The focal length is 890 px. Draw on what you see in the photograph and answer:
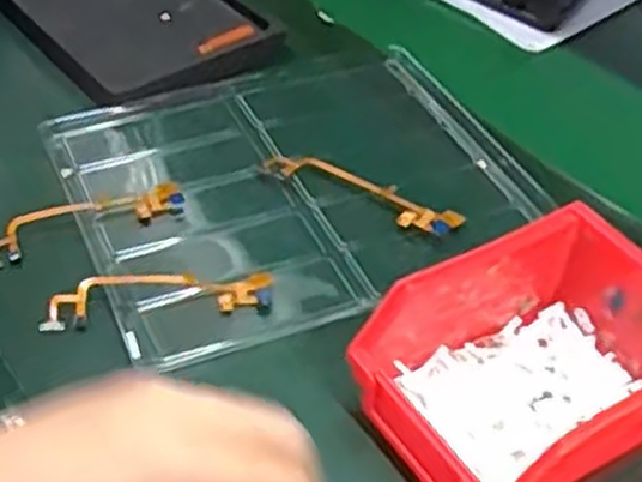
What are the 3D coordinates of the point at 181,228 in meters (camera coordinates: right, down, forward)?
(-0.085, -0.008, 0.537)

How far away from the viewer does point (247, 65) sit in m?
0.656

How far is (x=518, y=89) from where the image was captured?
2.467 feet

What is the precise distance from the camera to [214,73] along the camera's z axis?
64.0cm

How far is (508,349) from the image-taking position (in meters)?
0.492

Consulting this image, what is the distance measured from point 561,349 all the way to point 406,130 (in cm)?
19.3

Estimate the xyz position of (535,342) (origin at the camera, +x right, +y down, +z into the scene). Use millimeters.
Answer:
(112, 54, 500)

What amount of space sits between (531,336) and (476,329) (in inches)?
1.25

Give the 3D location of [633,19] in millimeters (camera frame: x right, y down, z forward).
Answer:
(311, -224, 976)

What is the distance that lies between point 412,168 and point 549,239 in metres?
0.138

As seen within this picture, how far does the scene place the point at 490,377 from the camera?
0.465 metres

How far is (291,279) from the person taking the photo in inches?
20.19

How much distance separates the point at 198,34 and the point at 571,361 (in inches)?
14.42

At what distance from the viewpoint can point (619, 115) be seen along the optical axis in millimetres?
737

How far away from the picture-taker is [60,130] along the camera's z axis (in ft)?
1.955

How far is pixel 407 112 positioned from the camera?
2.088 feet
